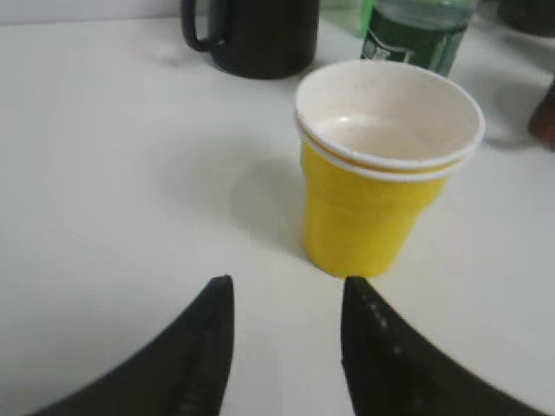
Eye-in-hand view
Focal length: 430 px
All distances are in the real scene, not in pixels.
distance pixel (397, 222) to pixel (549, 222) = 12.3 centimetres
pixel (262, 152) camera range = 26.9 centimetres
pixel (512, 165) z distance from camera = 27.2 centimetres
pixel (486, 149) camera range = 28.4 centimetres
